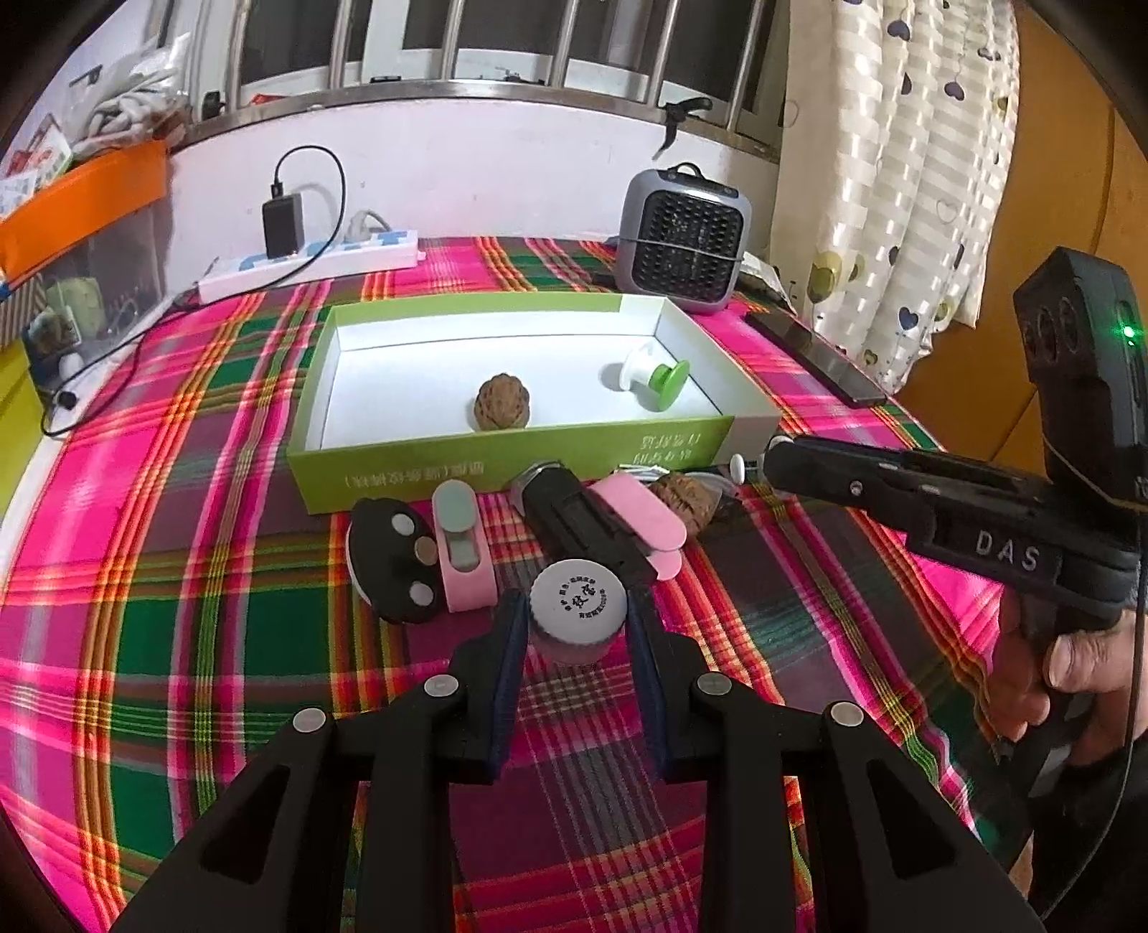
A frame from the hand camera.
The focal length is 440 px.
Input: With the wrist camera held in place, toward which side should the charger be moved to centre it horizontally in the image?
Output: right
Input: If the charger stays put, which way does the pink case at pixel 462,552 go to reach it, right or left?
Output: left
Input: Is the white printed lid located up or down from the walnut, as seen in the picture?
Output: down
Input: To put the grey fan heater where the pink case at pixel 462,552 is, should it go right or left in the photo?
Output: left
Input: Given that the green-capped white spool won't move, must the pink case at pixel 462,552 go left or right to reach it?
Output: right
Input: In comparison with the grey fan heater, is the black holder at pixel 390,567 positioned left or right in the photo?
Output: left
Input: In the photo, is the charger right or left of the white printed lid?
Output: left
